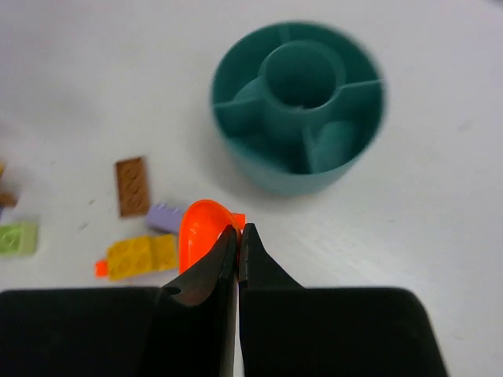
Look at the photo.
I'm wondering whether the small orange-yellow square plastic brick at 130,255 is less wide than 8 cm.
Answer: yes
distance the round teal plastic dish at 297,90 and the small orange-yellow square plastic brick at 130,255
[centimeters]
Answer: 21.7
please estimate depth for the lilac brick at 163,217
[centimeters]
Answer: 30.3
